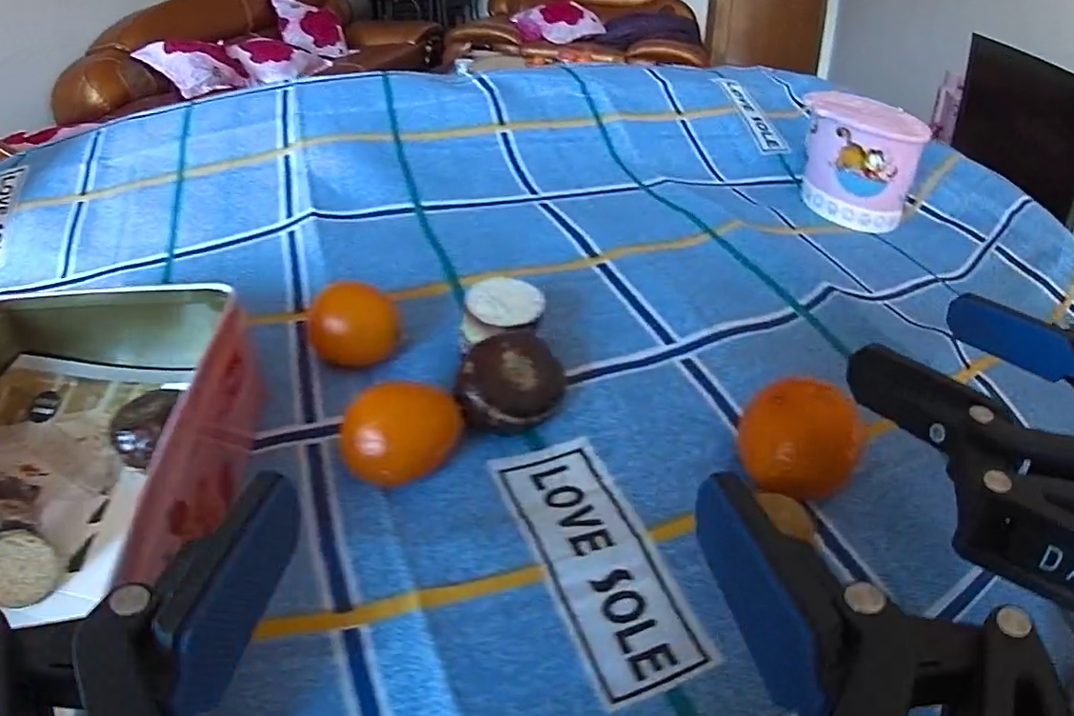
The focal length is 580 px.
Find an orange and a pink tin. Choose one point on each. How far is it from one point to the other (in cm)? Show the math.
Orange: pixel (403, 430), depth ≈ 17.9 cm
Pink tin: pixel (863, 143), depth ≈ 32.9 cm
Gap across the image ≈ 32.3 cm
Depth gap = 32.9 − 17.9 = 15.0 cm
Straight-line distance = √(gap across the image² + depth gap²) = √(32.3² + 15.0²) = 35.6 cm
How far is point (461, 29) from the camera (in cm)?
315.5
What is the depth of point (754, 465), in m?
0.177
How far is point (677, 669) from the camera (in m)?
0.135
